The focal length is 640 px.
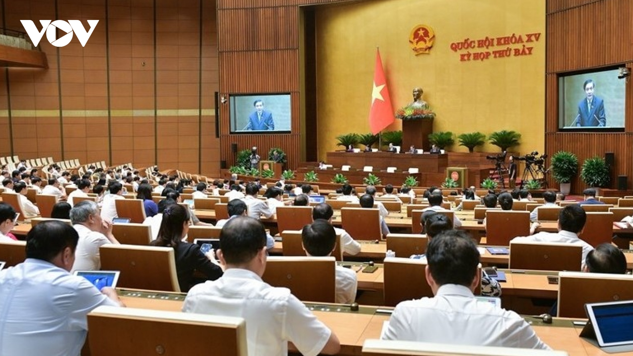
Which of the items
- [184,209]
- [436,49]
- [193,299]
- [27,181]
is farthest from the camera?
[436,49]

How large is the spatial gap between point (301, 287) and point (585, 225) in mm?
4014

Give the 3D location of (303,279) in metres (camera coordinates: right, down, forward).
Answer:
(-0.07, 0.55, 3.44)

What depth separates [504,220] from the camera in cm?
661

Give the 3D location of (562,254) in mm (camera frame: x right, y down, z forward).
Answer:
(1691, 527, 4369)

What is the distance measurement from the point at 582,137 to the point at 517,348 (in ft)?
48.5

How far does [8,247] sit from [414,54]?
17.2 m

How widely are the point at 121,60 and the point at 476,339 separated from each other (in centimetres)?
2271

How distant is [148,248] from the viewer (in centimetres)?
367

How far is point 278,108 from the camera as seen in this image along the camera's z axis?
2116 centimetres

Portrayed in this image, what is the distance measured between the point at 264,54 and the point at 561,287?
1899cm

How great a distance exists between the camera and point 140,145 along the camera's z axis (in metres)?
23.4

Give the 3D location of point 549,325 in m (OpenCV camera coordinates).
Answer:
(1.01, 0.64, 2.76)

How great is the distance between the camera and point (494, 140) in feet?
59.0

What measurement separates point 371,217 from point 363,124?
1441cm

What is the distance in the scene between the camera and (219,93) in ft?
70.6

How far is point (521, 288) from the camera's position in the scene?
3.71 metres

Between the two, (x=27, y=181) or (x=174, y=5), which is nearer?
(x=27, y=181)

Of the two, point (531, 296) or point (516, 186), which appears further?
point (516, 186)

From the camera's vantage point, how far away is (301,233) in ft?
14.1

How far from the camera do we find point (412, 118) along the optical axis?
18651mm

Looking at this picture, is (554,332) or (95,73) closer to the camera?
(554,332)

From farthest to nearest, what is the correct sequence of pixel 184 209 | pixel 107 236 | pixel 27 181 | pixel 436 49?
pixel 436 49, pixel 27 181, pixel 107 236, pixel 184 209
